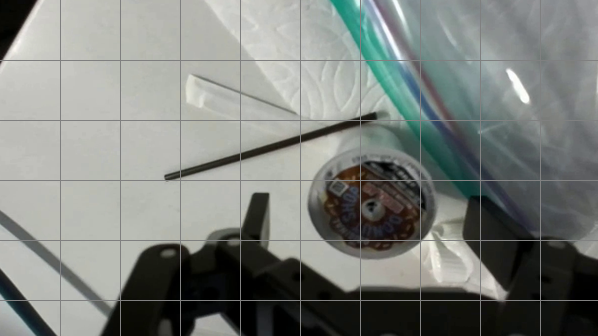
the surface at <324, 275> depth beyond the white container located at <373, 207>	8.2cm
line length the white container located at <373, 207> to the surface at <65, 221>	19.7cm
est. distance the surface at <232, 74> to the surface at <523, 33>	12.5cm
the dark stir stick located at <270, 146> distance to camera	18.5cm
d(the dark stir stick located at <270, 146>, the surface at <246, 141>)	1.4cm
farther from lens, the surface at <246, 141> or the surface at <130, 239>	the surface at <130, 239>
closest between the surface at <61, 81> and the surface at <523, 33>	the surface at <523, 33>
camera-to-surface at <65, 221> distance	22.9cm
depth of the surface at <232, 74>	17.2cm
